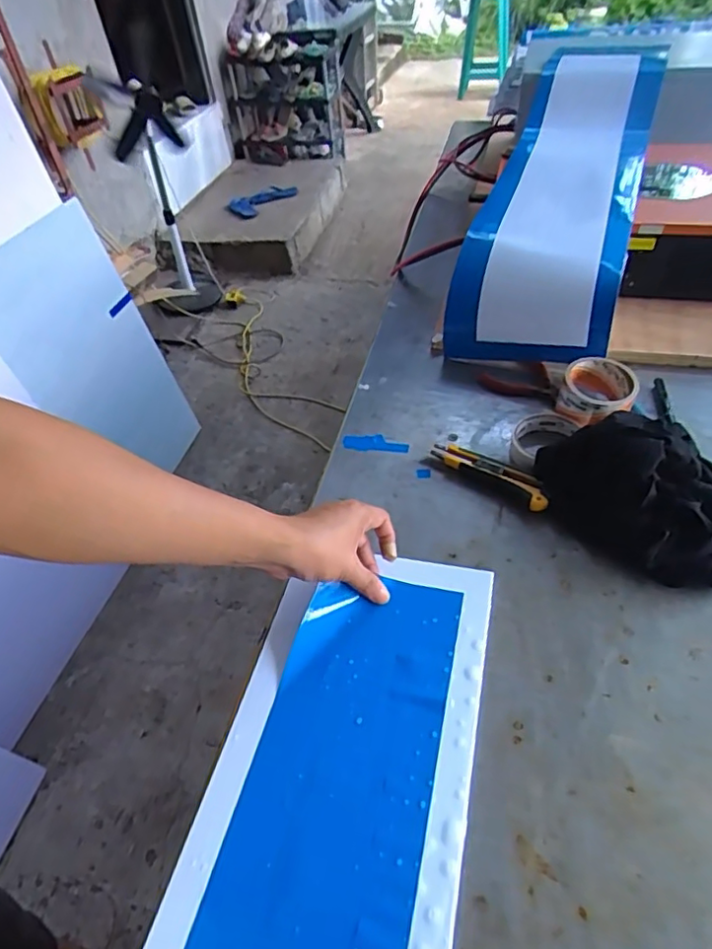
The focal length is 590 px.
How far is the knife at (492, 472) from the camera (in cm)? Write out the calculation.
Opposite edges: (435, 443), (549, 503)
Actual size across the line of sight ≈ 14.8 cm
Size in pixels = √((549 - 435)² + (503 - 443)²) = 129 px
Depth = focal length × actual size / size in pixels = 590 × 14.8 / 129 = 67.7 cm
